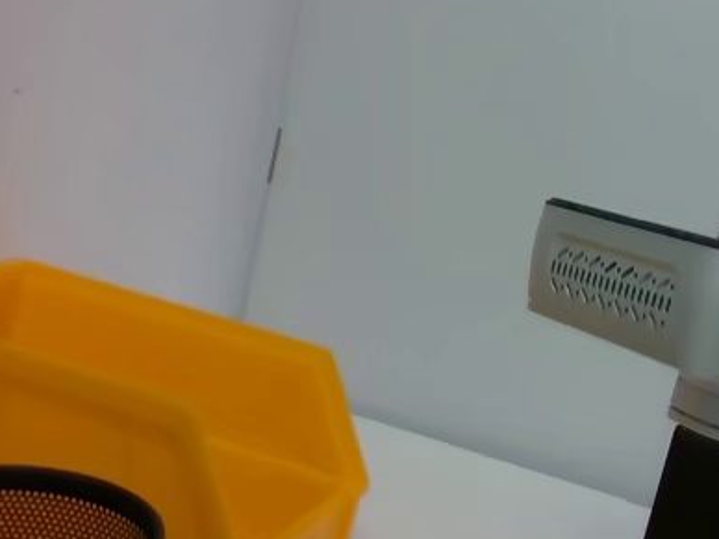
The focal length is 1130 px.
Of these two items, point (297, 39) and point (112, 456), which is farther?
point (297, 39)

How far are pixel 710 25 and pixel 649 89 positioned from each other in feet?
0.20

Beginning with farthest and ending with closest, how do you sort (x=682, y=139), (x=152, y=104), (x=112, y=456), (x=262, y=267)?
(x=262, y=267) > (x=682, y=139) > (x=152, y=104) > (x=112, y=456)

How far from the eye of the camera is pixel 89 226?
68.1 centimetres

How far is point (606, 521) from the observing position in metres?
0.77

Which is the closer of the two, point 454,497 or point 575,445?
point 454,497

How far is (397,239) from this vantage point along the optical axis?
2.874 feet

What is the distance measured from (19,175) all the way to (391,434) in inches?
14.50

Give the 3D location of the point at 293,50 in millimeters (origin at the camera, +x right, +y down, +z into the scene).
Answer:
(-51, -170, 880)

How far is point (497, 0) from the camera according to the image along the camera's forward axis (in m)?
0.83

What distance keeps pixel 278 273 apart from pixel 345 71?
16.9cm

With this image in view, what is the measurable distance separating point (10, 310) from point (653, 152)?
17.99 inches

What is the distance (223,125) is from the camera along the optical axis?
0.81 metres

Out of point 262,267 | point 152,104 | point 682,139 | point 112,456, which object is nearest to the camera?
point 112,456

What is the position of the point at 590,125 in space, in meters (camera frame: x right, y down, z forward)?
(0.170, -0.107, 0.821)

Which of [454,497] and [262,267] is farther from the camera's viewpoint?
[262,267]

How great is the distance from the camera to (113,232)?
2.324 ft

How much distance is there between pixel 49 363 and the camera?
464mm

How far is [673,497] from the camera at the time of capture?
0.42m

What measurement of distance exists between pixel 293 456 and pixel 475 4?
411mm

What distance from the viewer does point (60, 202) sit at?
645mm

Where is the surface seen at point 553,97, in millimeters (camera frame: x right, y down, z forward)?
(143, -128, 827)

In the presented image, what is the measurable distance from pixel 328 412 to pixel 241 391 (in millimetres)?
47
